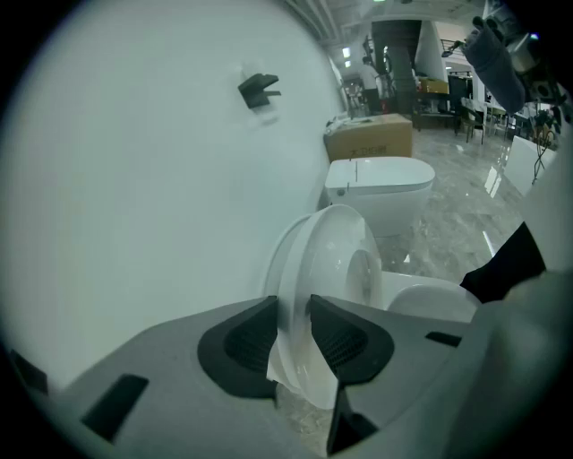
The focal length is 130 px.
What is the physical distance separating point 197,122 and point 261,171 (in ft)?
0.902

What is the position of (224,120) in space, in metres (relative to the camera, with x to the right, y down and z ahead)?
(-0.208, -0.338, 0.330)

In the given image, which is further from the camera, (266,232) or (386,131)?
(386,131)

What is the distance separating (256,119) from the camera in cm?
44.3

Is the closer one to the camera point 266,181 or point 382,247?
point 266,181

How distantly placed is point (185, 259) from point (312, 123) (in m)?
1.195

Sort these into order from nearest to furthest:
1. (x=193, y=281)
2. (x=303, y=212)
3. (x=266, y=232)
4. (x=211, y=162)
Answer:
(x=193, y=281)
(x=211, y=162)
(x=266, y=232)
(x=303, y=212)

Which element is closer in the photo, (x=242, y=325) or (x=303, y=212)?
(x=242, y=325)

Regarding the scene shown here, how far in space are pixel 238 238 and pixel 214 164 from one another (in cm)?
23.0

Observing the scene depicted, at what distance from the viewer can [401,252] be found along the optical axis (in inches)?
31.15

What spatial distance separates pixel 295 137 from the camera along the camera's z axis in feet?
2.325

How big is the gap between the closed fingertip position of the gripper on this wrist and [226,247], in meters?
0.328

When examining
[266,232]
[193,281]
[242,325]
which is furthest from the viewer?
[266,232]

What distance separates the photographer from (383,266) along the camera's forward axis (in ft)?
2.597

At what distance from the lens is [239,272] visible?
0.412 metres

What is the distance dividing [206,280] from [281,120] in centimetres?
76.0

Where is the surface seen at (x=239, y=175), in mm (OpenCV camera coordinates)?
(-166, -174, 405)

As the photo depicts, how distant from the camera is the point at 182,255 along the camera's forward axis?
0.869 feet

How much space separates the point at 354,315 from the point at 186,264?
0.356 metres

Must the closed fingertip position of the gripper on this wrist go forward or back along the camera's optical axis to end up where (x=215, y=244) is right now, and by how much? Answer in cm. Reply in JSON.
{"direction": "forward", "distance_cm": 23.3}

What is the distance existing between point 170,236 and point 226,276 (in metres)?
0.192

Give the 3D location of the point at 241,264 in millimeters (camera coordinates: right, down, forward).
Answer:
(-163, 114, 421)

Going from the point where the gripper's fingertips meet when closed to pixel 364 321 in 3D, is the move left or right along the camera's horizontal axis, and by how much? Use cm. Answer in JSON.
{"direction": "right", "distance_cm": 3.0}

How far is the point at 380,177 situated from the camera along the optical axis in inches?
26.33

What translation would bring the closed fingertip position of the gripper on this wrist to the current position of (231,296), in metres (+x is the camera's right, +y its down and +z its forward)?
(-0.195, 0.157, 0.269)

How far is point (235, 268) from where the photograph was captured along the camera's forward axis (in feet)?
1.318

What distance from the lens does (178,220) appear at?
0.259 meters
